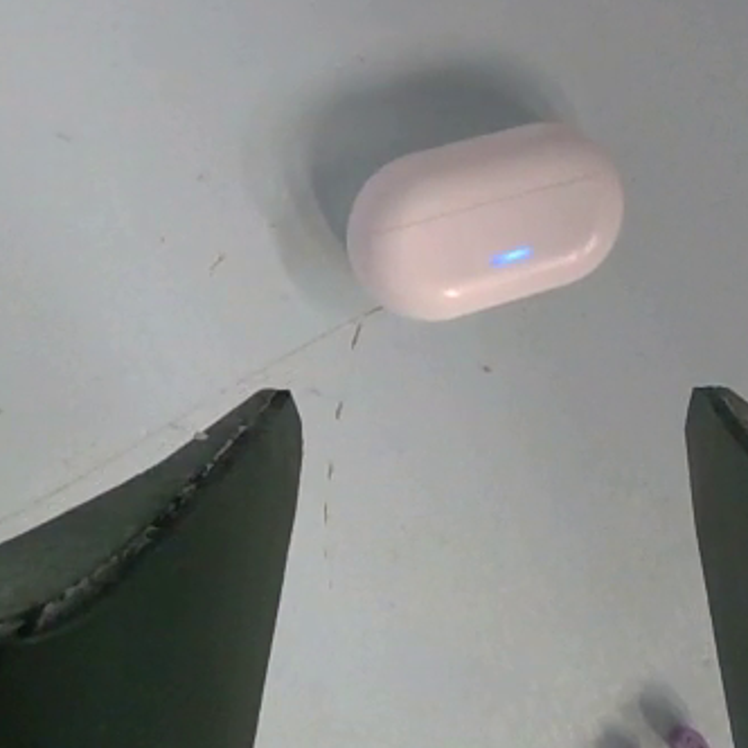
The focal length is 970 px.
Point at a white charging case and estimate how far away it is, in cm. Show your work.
Pixel: (487, 217)
Edge pixels: (350, 259), (621, 183)
Size in the image = √((621 - 350)² + (259 - 183)²) = 281 px
Real size ≈ 6.7 cm
Depth = focal length · real size / size in the image = 970 · 6.7 / 281 = 23.1 cm
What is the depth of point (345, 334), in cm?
24.0
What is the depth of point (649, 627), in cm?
27.7
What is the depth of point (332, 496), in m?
0.245
